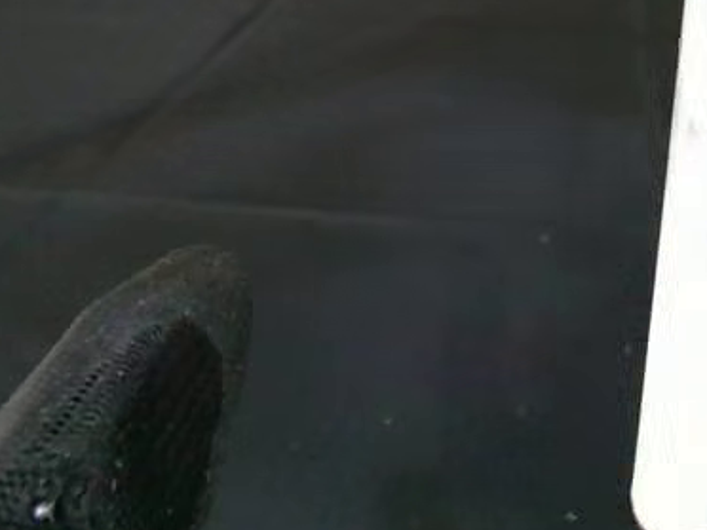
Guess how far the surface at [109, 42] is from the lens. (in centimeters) Roughly 49.2 cm
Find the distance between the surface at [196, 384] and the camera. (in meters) Roughly 0.082 m
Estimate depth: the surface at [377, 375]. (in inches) Roughly 9.6 in
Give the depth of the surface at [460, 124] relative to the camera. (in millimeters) Roughly 358 mm
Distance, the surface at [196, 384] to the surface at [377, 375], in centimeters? Roughly 16.4 cm
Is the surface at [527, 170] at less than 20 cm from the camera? No
